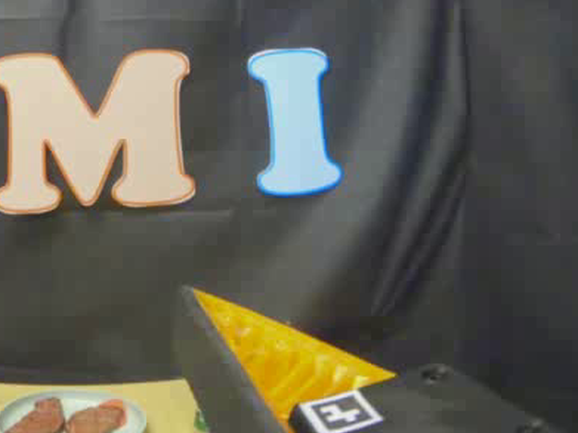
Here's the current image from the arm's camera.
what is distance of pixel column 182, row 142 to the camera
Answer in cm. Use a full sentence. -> Relative to the camera, pixel column 182, row 142 sits at a depth of 79.1 centimeters.
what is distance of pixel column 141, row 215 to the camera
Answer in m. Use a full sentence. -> Seen from the camera, pixel column 141, row 215 lies at a depth of 0.784 meters.
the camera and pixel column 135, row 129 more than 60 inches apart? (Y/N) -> N
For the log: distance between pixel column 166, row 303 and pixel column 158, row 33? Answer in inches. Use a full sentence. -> The Euclidean distance from pixel column 166, row 303 to pixel column 158, row 33 measures 21.2 inches.
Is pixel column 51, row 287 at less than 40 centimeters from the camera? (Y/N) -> N
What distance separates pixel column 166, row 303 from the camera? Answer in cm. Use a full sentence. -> Measured from the camera, pixel column 166, row 303 is 82.8 centimeters away.
